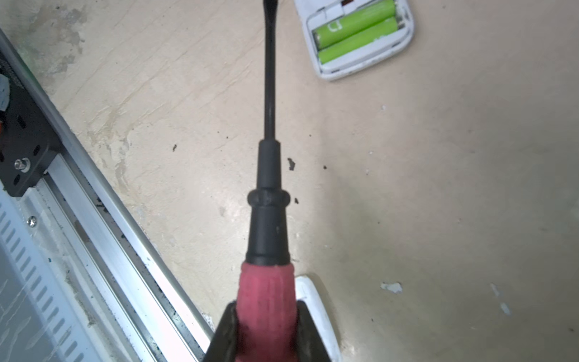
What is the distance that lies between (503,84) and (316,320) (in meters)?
0.158

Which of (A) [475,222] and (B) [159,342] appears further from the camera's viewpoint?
(B) [159,342]

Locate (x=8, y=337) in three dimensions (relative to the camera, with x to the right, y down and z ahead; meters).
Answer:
(-0.265, 0.138, 0.201)

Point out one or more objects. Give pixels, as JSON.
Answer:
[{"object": "screwdriver", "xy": [269, 118]}]

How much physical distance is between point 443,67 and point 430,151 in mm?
44

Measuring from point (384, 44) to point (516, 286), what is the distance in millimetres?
136

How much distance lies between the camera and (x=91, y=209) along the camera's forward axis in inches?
7.66

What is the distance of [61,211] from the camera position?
0.202 metres

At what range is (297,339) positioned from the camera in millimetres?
77

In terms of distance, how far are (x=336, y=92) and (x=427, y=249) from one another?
0.326ft

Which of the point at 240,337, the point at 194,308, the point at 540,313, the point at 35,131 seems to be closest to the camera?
the point at 240,337

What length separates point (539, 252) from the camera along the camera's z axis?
0.133 metres

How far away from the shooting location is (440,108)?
0.145 m

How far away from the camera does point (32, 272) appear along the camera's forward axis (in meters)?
0.199

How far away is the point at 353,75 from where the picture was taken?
6.09 inches

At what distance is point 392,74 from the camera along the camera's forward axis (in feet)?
0.492

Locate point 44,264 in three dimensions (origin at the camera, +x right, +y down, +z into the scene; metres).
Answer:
(-0.221, 0.071, 0.197)

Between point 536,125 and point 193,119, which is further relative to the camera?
point 193,119
